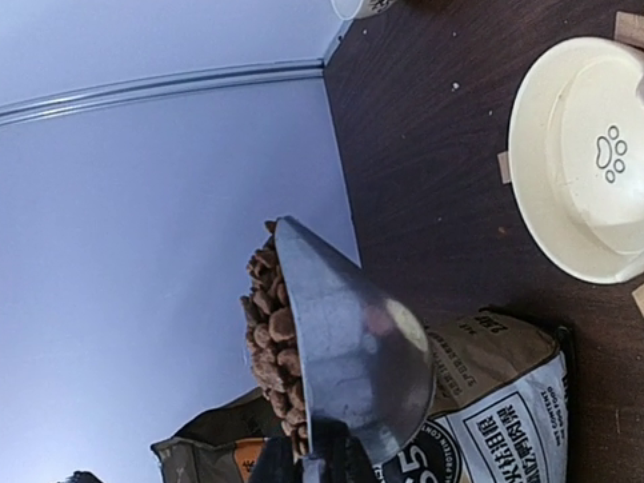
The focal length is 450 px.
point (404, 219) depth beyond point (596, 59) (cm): 35.1
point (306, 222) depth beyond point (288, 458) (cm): 67.2
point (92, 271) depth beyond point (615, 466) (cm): 41.6
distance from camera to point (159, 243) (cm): 70.3
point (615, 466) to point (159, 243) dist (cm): 67.3
